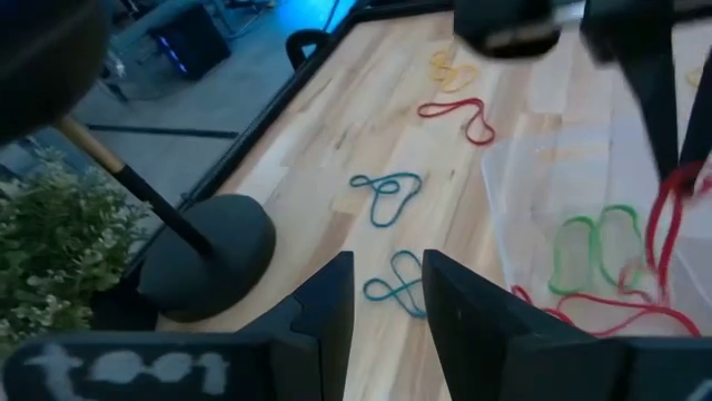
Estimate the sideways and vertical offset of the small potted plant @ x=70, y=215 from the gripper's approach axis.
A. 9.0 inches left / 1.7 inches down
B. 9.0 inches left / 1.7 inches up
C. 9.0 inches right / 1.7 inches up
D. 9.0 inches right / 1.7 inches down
A
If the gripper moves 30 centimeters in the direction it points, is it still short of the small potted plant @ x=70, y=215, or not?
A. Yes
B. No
B
